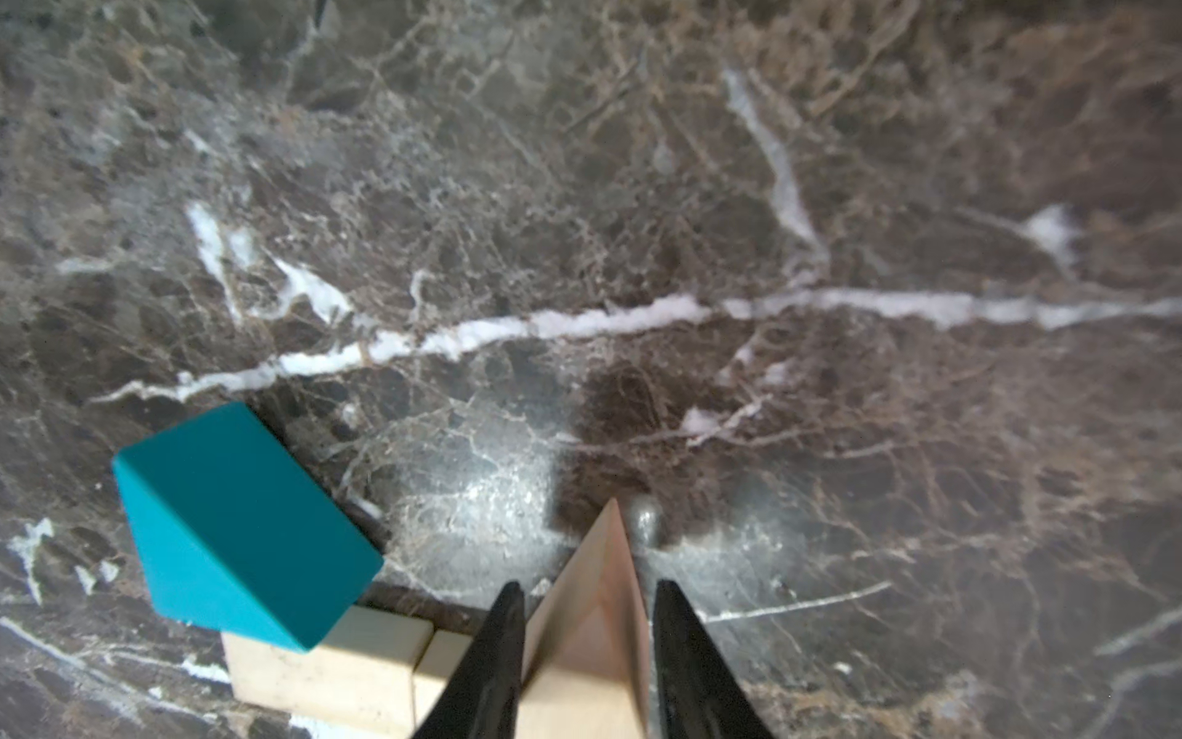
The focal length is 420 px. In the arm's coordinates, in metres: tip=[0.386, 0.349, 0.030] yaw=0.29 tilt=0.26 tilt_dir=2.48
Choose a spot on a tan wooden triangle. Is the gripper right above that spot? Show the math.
Tan wooden triangle: at (592, 660)
Spot straight below the gripper: (589, 607)
Offset right in the picture ≈ 0.002 m
Offset up in the picture ≈ 0.001 m
Picture right, in the arm's axes = (cos(yaw), sin(yaw)) = (cos(0.29), sin(0.29)) = (0.958, 0.286)
Picture up, in the arm's axes = (-sin(yaw), cos(yaw)) = (-0.286, 0.958)
Move = offset right * picture right + offset up * picture up = 0.002 * (0.958, 0.286) + 0.001 * (-0.286, 0.958) = (0.002, 0.002) m
New position = tip + move = (0.386, 0.349) + (0.002, 0.002) = (0.388, 0.351) m
Distance to move = sqrt(0.002^2 + 0.002^2) = 0.003 m
Lined up (within 0.02 m)? 0.003 < 0.02, so yes
